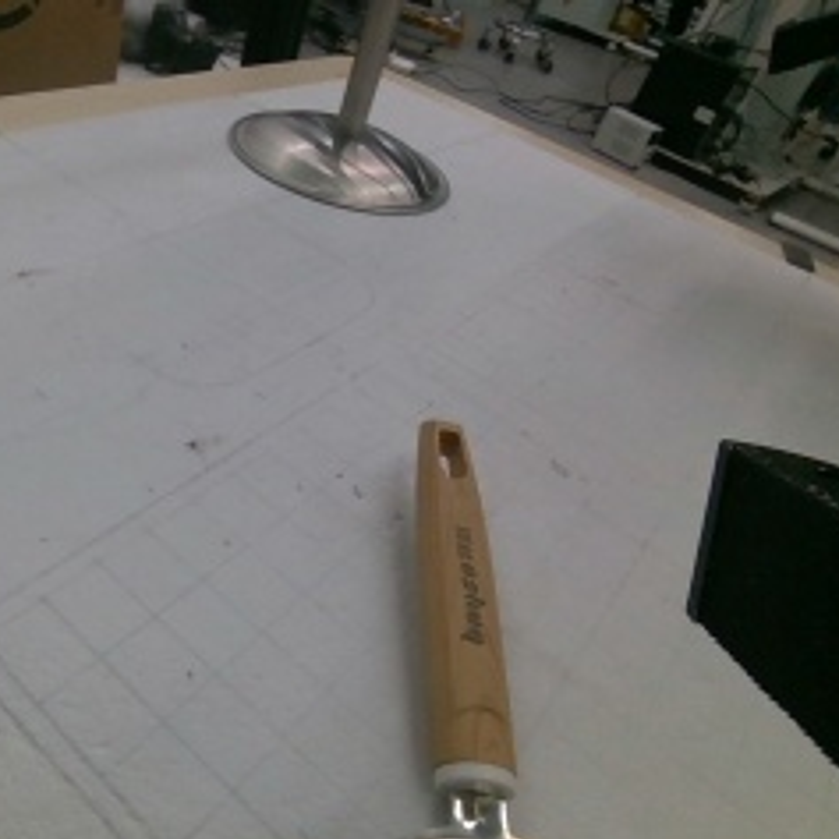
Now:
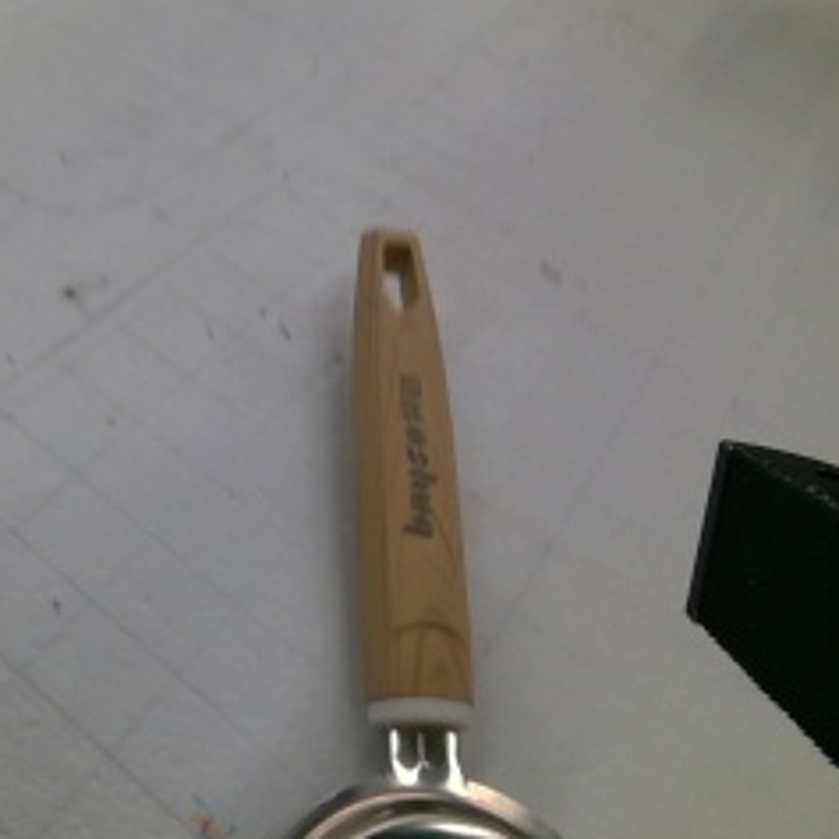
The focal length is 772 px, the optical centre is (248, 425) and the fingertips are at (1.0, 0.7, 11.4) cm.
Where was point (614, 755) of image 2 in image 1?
out of view
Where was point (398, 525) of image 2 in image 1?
[457, 634]
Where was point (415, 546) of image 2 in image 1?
[471, 650]
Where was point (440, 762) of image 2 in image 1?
[493, 823]
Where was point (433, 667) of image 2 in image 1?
[487, 741]
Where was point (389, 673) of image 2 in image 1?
[452, 743]
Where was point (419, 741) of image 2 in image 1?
[475, 805]
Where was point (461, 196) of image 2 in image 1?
[490, 404]
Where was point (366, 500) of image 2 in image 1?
[430, 616]
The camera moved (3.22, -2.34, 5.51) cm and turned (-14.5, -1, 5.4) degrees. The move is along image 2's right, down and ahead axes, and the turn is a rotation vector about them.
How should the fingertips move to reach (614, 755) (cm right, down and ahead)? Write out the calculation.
Same point in image 1: out of view, so can't triangulate
Estimated depth ≈ 15.8 cm
Right of the camera = (x − centre x) × depth / focal length = (614 − 248) × 15.8 / 772 = 7.5 cm
Down from the camera = (y − centre y) × depth / focal length = (755 − 425) × 15.8 / 772 = 6.8 cm
Offset = (right, down, depth) − fingertips = (7.5, 6.8, 15.8) − (1.0, 0.7, 11.4) = (6.5, 6.1, 4.4) cm
Between the fingers? no
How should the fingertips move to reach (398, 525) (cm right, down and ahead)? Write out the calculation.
Same point in image 1: (457, 634)
Lens distortion: small
With the camera's turn undone = (457, 634) rotated by (14.5, 1, -5.4) degrees = (474, 414)
Shift in y = 414 − 525 = -111 px
Pixels from centre = 414 − 425 = -11 px
Depth = (focal length × move down − pixels from centre × move ahead) / shift = (772 × (-2.34) − (-11) × 5.51) / (-111) = (-1806.48 − (-60.61)) / (-111) = -1745.87 / (-111) = 15.7 cm
Right of the camera = (x − centre x) × depth / focal length = (398 − 248) × 15.7 / 772 = 3.1 cm
Down from the camera = (y − centre y) × depth / focal length = (525 − 425) × 15.7 / 772 = 2.0 cm
Offset = (right, down, depth) − fingertips = (3.1, 2.0, 15.7) − (1.0, 0.7, 11.4) = (2.1, 1.3, 4.3) cm
Between the fingers? no
